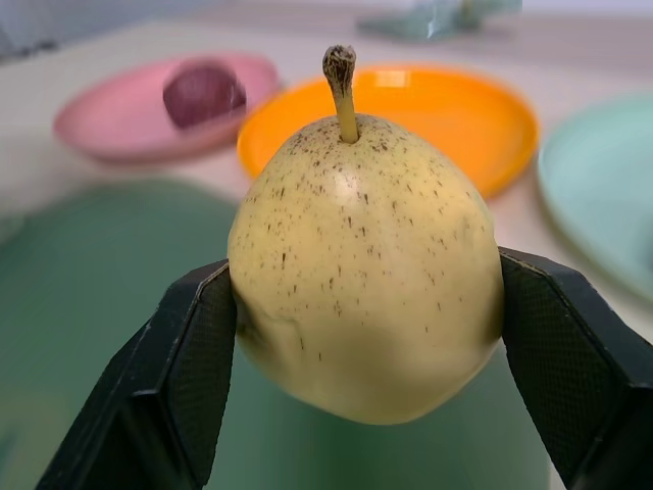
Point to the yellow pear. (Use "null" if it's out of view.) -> (362, 270)
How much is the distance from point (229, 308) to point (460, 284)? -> 4.8 centimeters
